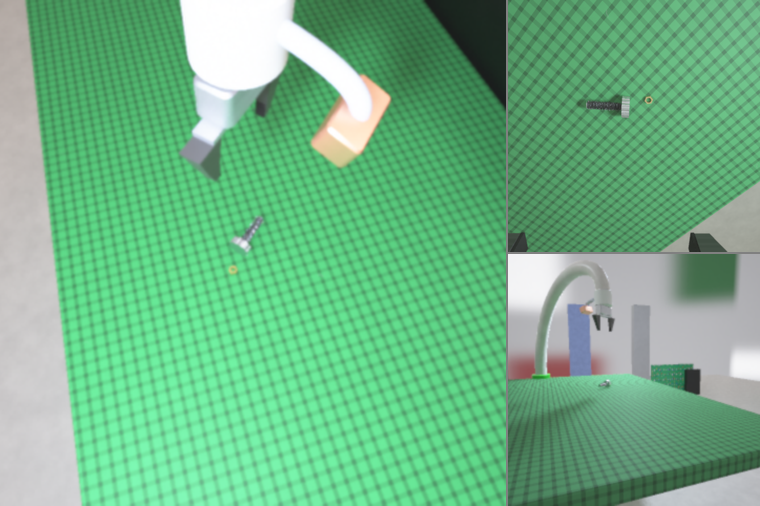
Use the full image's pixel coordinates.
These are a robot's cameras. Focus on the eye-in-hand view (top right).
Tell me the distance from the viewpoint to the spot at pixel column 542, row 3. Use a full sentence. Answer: The spot at pixel column 542, row 3 has a depth from the camera of 0.263 metres.
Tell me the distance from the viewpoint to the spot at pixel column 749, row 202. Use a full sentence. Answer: The spot at pixel column 749, row 202 has a depth from the camera of 1.209 metres.
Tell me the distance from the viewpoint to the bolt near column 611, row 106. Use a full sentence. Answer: The bolt near column 611, row 106 has a depth from the camera of 0.293 metres.
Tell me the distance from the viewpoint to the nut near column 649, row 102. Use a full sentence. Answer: The nut near column 649, row 102 has a depth from the camera of 0.307 metres.
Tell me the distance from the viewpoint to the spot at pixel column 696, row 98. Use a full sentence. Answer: The spot at pixel column 696, row 98 has a depth from the camera of 0.307 metres.
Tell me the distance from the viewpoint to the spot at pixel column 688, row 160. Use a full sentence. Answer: The spot at pixel column 688, row 160 has a depth from the camera of 0.345 metres.
